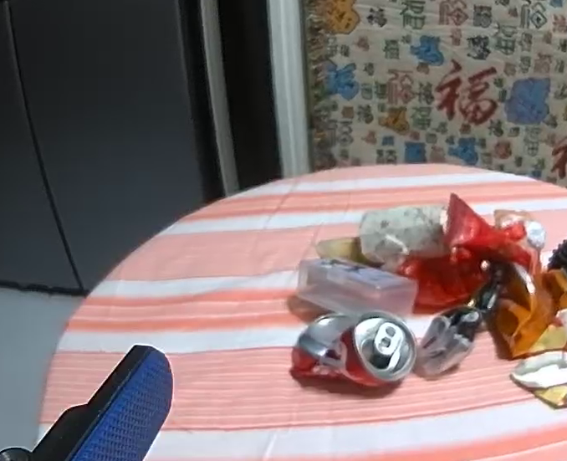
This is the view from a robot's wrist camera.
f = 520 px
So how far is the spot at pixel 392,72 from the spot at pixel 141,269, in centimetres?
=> 59.0 centimetres
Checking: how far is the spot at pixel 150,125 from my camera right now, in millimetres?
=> 976 millimetres
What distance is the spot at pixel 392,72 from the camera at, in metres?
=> 0.886 metres
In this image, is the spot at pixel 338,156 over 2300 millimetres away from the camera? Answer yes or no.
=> no
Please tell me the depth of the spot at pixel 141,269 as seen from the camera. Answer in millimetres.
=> 537 millimetres
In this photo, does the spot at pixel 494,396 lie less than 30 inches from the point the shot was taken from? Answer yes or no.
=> yes
